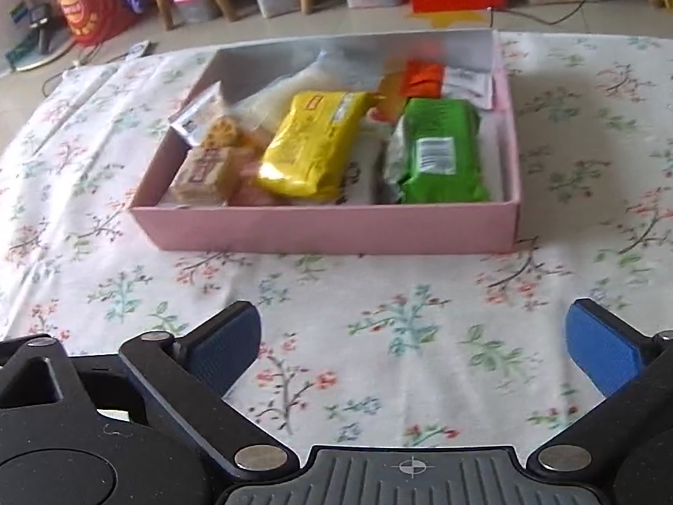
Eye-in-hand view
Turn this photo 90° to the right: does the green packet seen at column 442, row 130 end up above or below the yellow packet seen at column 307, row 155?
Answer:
below
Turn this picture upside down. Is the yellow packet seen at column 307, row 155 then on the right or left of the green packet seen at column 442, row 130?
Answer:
right
